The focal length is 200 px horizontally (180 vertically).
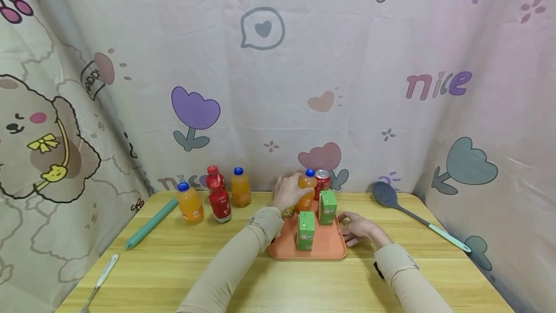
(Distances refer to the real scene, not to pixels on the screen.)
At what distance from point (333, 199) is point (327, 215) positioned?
0.07m

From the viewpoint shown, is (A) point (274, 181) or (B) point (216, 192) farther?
(A) point (274, 181)

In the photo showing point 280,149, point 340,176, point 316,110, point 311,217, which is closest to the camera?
point 311,217

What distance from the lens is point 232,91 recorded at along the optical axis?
0.55 meters

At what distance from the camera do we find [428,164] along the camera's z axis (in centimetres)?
71.2

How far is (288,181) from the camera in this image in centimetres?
57.4

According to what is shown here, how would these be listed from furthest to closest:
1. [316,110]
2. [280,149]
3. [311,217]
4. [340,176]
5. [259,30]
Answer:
[340,176]
[280,149]
[316,110]
[311,217]
[259,30]

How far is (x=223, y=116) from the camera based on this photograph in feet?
1.96

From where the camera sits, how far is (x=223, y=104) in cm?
57.5

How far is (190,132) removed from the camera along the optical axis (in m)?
0.63

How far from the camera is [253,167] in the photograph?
713 mm

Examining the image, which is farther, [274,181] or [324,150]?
[274,181]

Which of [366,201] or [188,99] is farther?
[366,201]

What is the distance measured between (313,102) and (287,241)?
1.500ft

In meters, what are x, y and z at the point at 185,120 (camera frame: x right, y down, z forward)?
(-0.295, -0.118, 0.609)

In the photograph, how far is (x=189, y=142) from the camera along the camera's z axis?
65.6 cm

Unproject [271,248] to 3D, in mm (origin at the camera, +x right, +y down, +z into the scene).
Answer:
(-34, 287, 562)

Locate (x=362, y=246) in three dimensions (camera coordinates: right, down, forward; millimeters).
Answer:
(229, 290, 580)

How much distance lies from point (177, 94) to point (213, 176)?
0.950ft

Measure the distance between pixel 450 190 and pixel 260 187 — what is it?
625mm

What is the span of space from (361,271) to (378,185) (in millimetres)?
359

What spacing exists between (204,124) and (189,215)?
30.7 centimetres

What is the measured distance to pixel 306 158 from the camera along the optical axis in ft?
2.31
